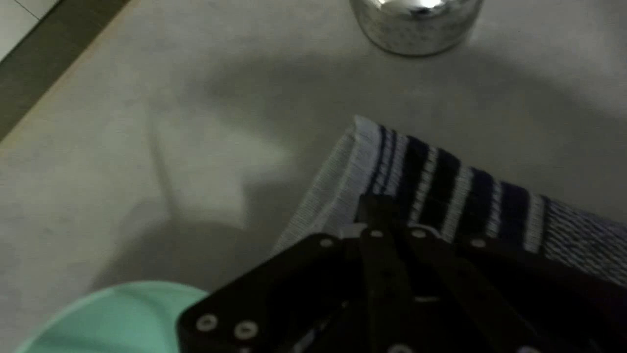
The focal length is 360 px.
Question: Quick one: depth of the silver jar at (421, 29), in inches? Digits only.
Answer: 8.7

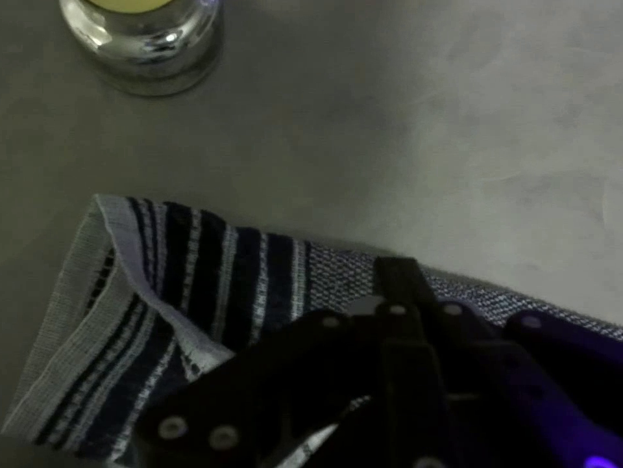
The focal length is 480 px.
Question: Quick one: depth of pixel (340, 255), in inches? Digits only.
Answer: 10.1

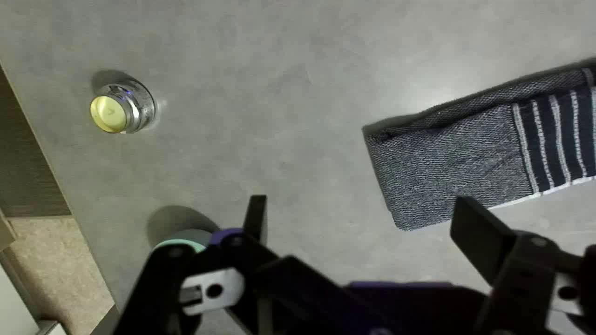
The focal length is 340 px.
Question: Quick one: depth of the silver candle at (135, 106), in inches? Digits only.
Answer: 20.0

